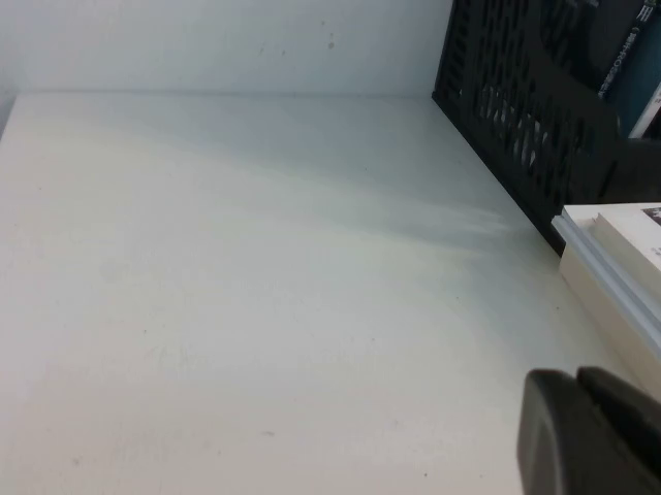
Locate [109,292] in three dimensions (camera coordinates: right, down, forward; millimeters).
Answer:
(-120, 20, 349)

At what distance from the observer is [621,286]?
33.4 cm

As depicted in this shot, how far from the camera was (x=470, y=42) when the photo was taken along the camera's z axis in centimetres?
53.1

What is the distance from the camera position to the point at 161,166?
18.07 inches

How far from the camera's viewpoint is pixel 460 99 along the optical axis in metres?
0.550

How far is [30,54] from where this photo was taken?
1.675ft

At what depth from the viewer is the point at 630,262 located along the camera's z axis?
339mm

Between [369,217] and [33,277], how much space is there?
21.4cm

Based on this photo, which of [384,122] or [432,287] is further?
[384,122]

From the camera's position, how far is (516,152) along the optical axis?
0.463 meters

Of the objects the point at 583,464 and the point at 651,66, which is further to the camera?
the point at 651,66

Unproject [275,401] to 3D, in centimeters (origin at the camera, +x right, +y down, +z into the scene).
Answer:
(-2.5, 7.0, 30.0)

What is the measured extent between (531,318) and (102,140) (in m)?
0.335

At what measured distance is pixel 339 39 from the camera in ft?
1.812

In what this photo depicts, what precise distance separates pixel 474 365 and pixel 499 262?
0.325 ft

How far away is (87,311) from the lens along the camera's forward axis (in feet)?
1.097

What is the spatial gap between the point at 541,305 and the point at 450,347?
0.074 meters

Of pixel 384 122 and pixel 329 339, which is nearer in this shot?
pixel 329 339

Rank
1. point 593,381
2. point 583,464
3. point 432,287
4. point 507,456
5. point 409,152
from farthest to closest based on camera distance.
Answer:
point 409,152 > point 432,287 > point 507,456 > point 593,381 > point 583,464

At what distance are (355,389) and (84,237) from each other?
0.195 metres

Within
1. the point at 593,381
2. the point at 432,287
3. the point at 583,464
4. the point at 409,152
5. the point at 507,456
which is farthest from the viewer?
the point at 409,152

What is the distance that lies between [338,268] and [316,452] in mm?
133

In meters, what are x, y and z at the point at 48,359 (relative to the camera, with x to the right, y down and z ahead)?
(-0.136, 0.051, 0.306)
